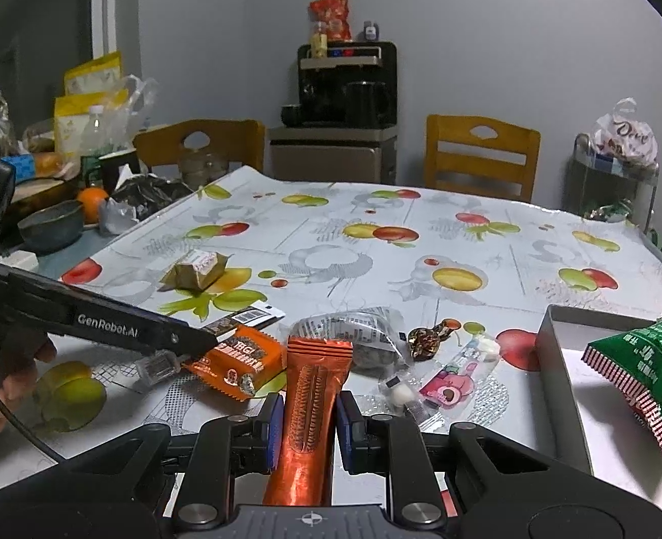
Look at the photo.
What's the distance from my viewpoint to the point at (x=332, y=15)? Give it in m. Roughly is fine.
Close to 1.32m.
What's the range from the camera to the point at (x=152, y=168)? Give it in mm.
Approximately 932mm.
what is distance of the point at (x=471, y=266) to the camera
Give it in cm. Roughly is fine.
Roughly 41cm.
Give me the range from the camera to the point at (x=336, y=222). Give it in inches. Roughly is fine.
It's roughly 21in from the lens.
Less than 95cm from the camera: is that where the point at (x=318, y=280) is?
yes
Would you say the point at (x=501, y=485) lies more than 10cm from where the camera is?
no
